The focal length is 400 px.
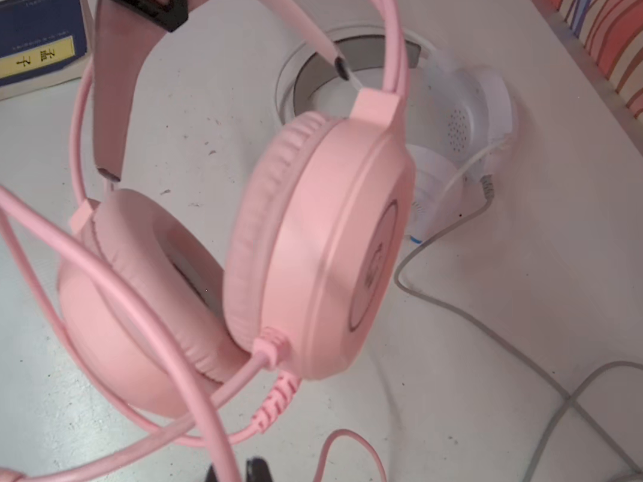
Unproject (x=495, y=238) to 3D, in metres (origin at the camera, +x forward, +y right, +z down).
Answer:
(0.435, 0.162, -0.002)

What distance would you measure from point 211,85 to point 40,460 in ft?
1.279

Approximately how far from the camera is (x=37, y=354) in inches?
13.00

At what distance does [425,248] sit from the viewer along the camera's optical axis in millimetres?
420

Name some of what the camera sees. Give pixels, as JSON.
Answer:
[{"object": "pink cord", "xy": [223, 455]}]

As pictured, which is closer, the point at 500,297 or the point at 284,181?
the point at 284,181

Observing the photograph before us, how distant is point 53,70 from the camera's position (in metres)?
0.403

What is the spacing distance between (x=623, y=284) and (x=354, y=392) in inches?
10.67

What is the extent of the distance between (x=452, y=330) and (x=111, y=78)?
342 millimetres

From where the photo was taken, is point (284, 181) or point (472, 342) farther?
point (472, 342)

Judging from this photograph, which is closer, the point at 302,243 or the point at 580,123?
the point at 302,243

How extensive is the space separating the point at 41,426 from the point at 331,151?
1.167 feet

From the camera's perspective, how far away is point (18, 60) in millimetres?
404

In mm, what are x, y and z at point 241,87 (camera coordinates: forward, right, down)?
(448, -93, -162)

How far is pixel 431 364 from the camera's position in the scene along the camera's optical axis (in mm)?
387

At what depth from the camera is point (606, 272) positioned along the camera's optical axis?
1.447ft

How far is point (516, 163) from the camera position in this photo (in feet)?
1.527

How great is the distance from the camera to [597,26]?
53.0 centimetres
